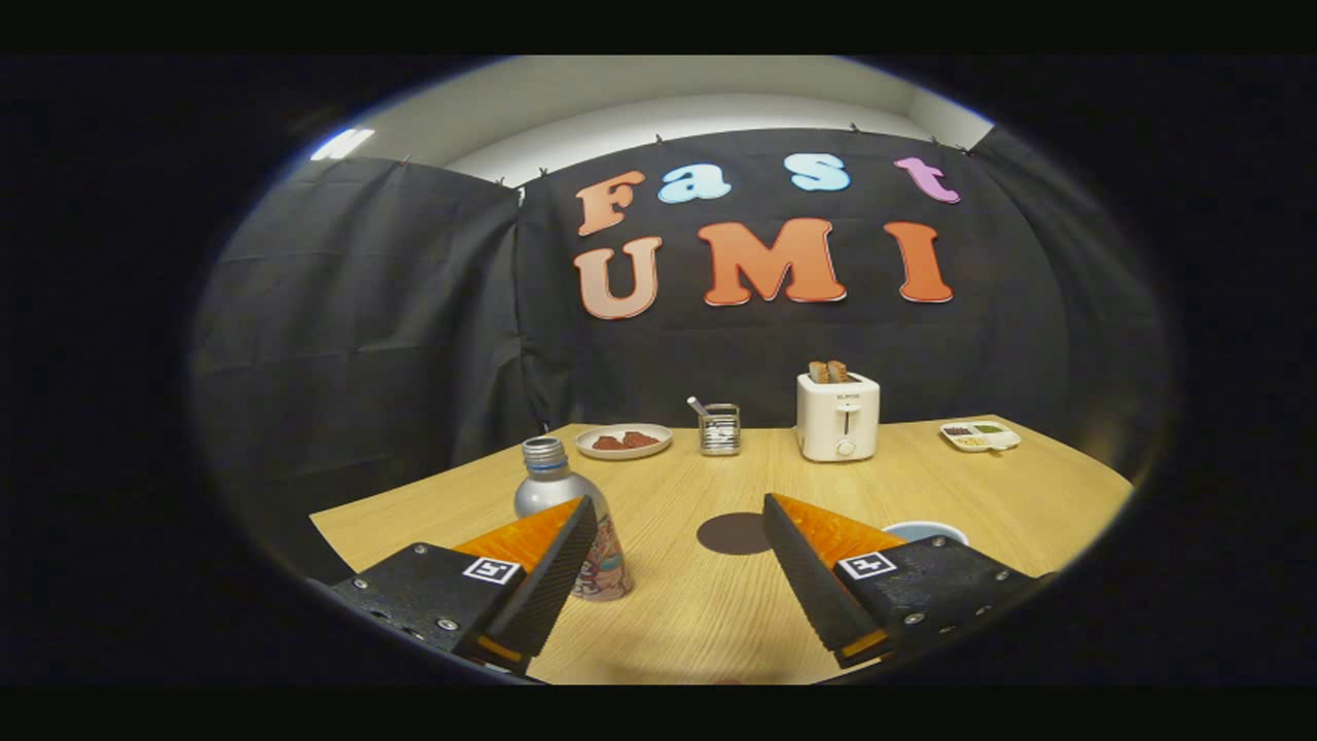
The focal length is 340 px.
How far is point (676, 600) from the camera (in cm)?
22.9
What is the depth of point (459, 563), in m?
0.069
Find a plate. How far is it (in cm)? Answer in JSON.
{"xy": [642, 428], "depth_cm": 80.1}
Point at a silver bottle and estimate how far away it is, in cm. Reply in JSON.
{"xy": [556, 485], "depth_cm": 20.0}
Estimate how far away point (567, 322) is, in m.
1.130
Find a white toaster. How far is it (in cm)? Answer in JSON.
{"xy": [834, 404], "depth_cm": 47.3}
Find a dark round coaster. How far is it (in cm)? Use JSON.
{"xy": [734, 536], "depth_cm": 32.5}
